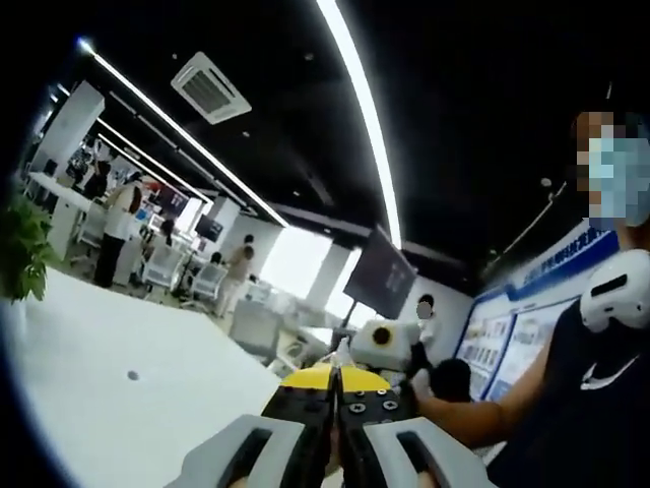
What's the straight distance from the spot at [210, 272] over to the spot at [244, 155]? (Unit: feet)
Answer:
~6.6 ft
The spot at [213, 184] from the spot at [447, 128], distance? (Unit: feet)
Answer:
~20.1 ft
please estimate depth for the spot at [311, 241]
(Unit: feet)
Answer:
~18.5 ft
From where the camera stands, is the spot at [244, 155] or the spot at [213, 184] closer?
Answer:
The spot at [244, 155]
